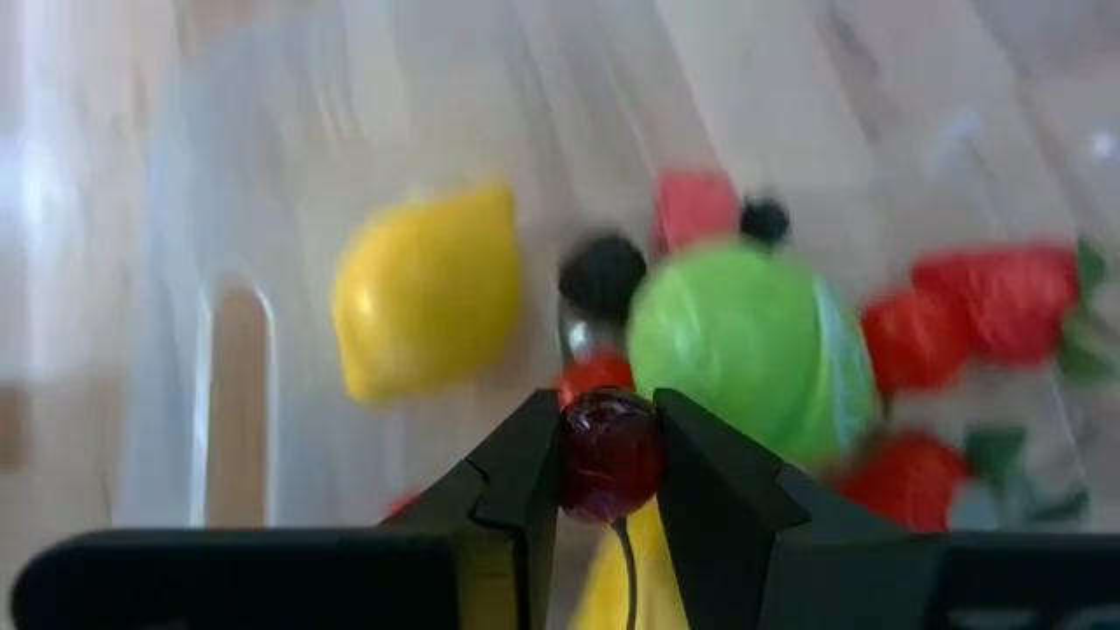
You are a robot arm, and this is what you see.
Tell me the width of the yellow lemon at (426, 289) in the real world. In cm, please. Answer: 4.4 cm.
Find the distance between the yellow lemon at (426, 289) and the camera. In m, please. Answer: 0.124 m.
